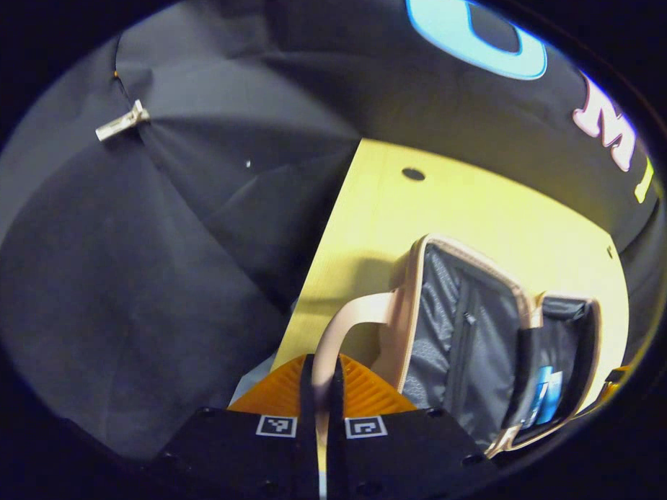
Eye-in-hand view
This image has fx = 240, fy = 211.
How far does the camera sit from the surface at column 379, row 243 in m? 0.374 m
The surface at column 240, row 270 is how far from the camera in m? 0.504 m
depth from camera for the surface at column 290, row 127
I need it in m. 0.469 m
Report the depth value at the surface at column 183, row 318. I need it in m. 0.410 m
